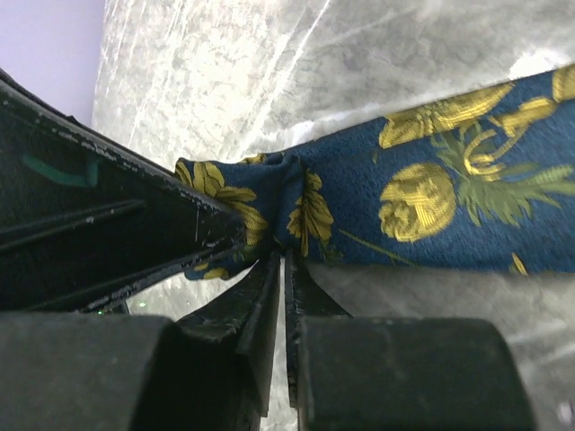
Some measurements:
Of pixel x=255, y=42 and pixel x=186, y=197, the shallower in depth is pixel x=186, y=197.
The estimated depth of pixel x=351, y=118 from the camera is 0.127 meters.
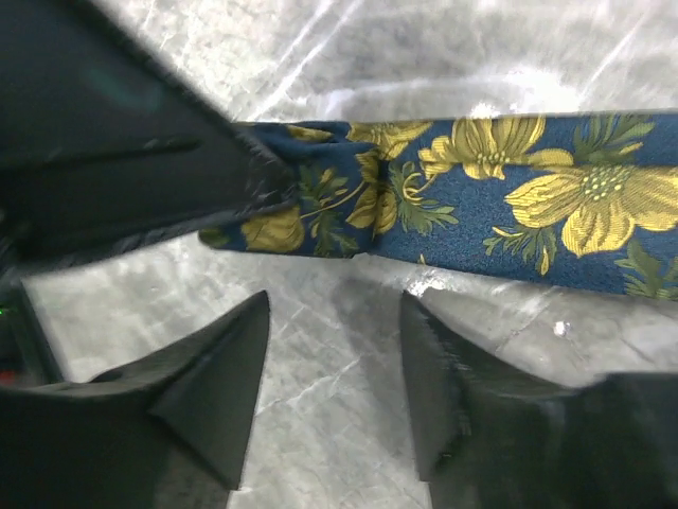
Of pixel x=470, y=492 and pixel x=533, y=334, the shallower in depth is pixel x=470, y=492.
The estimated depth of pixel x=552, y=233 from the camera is 0.115 meters.
